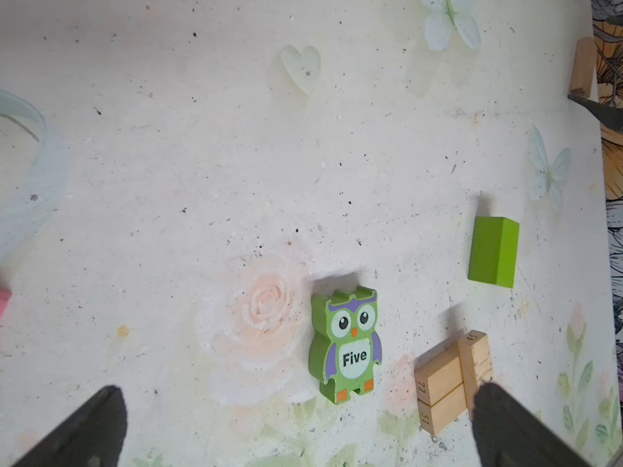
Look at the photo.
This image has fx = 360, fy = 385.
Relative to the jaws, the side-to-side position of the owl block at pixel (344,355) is 3 cm right.
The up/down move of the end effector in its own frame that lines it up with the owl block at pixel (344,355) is 12 cm down.
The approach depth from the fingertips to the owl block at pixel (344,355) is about 12 cm.
